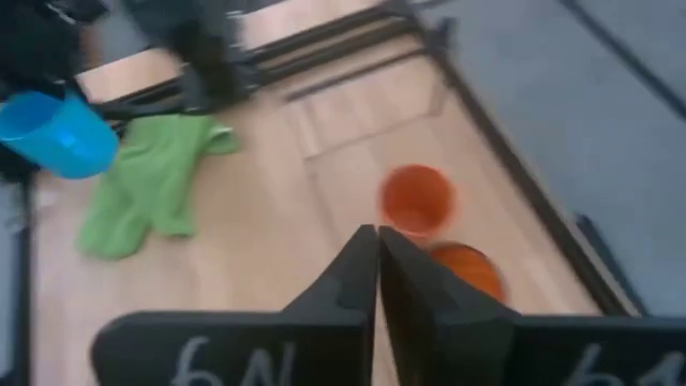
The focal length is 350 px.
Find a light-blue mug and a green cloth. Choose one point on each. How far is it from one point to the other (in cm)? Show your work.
Light-blue mug: at (54, 130), depth ~ 36.8 cm
Green cloth: at (142, 192), depth ~ 52.4 cm
Gap across the image ~ 6.6 cm
Depth gap = 52.4 - 36.8 = 15.6 cm
Distance = sqrt(gap across the image**2 + depth gap**2) = sqrt(6.6**2 + 15.6**2) = 16.9 cm
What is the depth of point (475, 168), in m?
0.510
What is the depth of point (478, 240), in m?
0.437
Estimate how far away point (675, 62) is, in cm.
157.3
